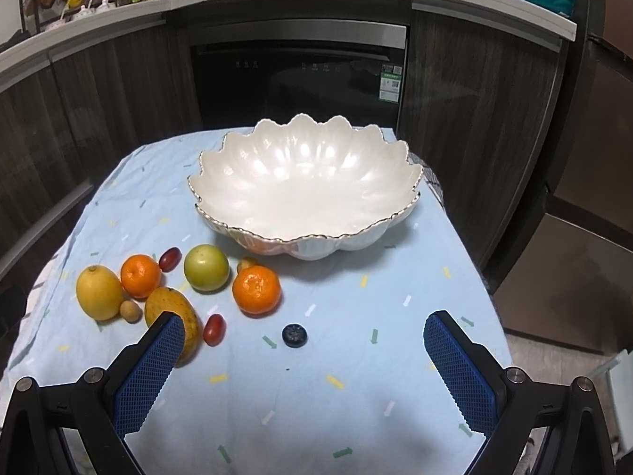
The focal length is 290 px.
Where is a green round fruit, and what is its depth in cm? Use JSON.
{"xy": [206, 266], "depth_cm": 26.8}
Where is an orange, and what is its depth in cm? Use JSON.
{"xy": [256, 289], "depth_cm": 24.9}
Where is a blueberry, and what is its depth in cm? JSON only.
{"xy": [295, 336], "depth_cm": 23.6}
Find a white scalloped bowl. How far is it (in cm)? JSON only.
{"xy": [303, 187], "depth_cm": 40.5}
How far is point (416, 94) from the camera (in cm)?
52.4
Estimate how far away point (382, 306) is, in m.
0.27
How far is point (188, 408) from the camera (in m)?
0.19
